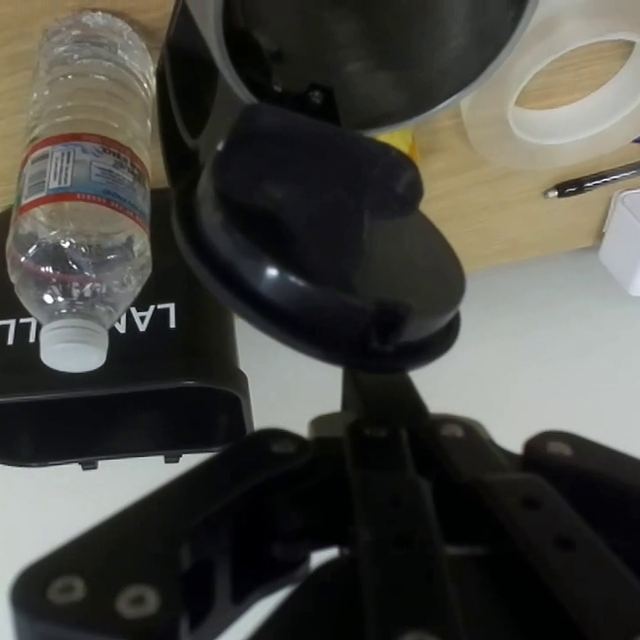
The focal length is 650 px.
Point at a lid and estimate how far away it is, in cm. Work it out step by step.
Location: (74, 339)
Edge pixels: (40, 346), (108, 346)
Span in the image = 108 - 40 = 68 px
Actual span ≈ 2.8 cm
Distance = focal length · actual span / span in the image = 650 · 2.8 / 68 = 26.8 cm
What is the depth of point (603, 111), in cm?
41.3
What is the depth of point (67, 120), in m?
0.317
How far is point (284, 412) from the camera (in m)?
0.657
